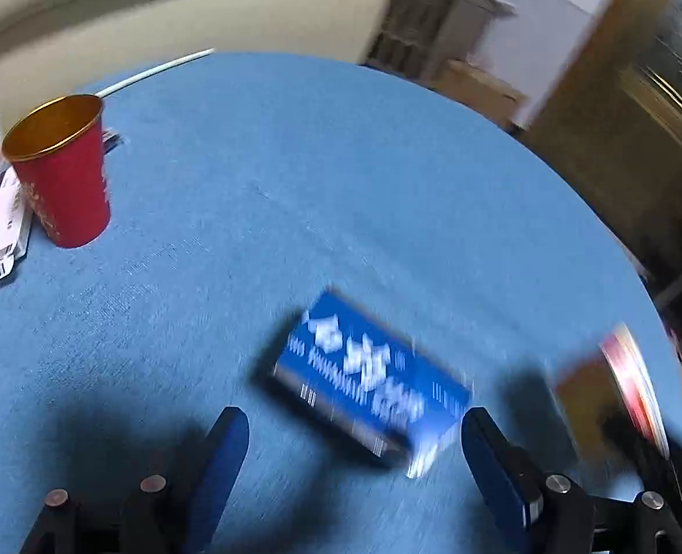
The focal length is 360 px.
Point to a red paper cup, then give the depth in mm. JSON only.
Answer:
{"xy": [64, 172], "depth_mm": 149}

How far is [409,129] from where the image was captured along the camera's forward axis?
394mm

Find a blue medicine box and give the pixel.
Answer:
(374,383)

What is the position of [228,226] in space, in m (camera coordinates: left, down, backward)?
(0.076, -0.035, -0.232)

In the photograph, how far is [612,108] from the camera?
1585mm

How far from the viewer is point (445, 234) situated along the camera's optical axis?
284mm

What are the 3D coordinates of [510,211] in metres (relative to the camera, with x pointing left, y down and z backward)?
(-0.178, -0.074, -0.343)

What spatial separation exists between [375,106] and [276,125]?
0.149 metres

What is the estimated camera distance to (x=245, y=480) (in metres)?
0.141

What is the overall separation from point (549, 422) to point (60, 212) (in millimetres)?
347

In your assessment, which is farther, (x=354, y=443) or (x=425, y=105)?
(x=425, y=105)

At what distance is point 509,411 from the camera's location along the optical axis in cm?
19.8

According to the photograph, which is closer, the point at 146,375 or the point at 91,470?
the point at 91,470

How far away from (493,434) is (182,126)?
34.4 centimetres

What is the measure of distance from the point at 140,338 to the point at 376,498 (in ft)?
0.492

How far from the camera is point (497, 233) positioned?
309 mm

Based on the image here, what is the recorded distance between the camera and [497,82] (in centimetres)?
178.0

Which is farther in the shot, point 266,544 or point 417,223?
point 417,223

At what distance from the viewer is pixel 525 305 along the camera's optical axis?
0.856 feet
